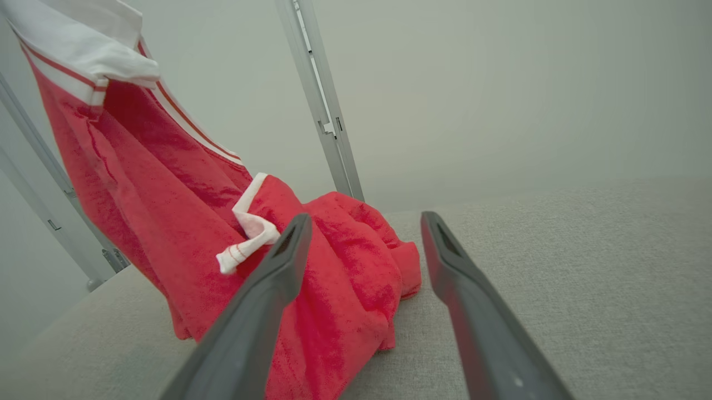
Find which of pixel (438, 221) and pixel (452, 369) lies farther from the camera. pixel (452, 369)
Of the two, pixel (231, 128) and pixel (56, 188), which one is farther back? pixel (56, 188)
Camera-to-pixel (333, 282) range? Don't use digits. twenty centimetres
What's the depth to pixel (357, 109)? Don't use digits. sixty-eight centimetres
Checking: how far is pixel (56, 188) from pixel (254, 86)? Don't use digits. ninety centimetres
Check: pixel (254, 86) nearer than 30 centimetres to camera? no
